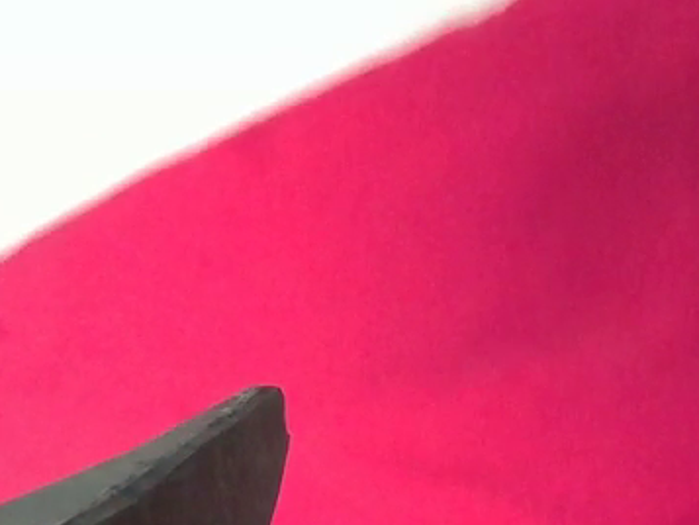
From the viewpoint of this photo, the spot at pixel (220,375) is 330 millimetres away.
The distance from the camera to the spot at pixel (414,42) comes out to 268 millimetres.
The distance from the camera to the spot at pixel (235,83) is 304 millimetres.
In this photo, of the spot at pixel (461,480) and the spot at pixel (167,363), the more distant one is the spot at pixel (167,363).
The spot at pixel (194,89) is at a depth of 313 millimetres.
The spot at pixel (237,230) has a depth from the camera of 315 millimetres.
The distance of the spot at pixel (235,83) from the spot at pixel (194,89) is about 17 millimetres.
